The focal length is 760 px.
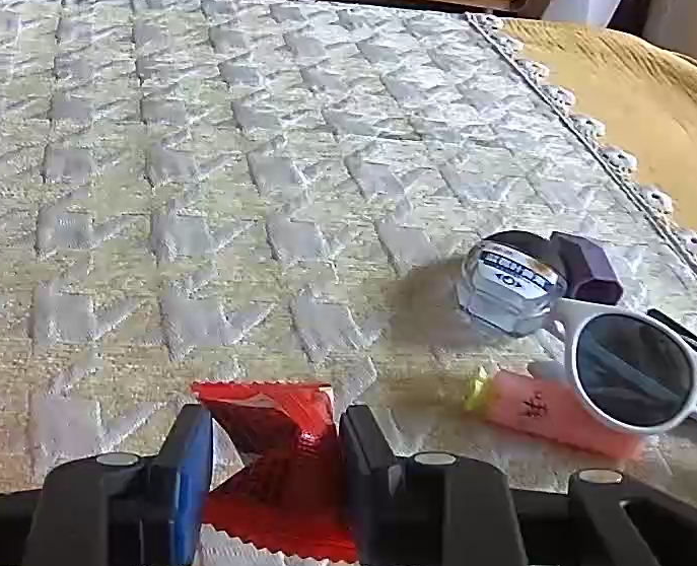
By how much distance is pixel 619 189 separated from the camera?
36.2 centimetres

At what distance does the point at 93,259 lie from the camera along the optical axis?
0.847 feet

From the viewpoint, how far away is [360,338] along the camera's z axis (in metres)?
0.254

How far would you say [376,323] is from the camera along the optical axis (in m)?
0.260

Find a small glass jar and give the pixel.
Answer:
(511, 272)

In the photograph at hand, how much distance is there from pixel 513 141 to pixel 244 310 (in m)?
0.188

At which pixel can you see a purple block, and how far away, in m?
[587, 267], 0.279 m

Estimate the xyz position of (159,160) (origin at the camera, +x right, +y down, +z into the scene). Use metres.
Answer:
(-0.079, -0.051, 0.310)

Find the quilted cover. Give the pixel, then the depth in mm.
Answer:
(131, 175), 299 mm

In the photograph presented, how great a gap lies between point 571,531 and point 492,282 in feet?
0.578

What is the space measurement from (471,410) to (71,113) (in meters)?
0.225

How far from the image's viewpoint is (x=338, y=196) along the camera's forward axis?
0.314 m

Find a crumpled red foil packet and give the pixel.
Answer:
(283, 470)

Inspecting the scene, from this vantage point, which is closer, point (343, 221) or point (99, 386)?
point (99, 386)

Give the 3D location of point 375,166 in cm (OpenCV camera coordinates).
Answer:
(1.2, -5.1, 33.6)

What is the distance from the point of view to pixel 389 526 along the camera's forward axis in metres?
0.097

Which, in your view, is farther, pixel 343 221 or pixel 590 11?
pixel 590 11

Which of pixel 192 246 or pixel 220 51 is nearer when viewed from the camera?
pixel 192 246

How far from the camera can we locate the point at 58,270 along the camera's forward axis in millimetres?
251

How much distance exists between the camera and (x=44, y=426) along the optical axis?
203 millimetres

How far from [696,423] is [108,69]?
0.317 meters
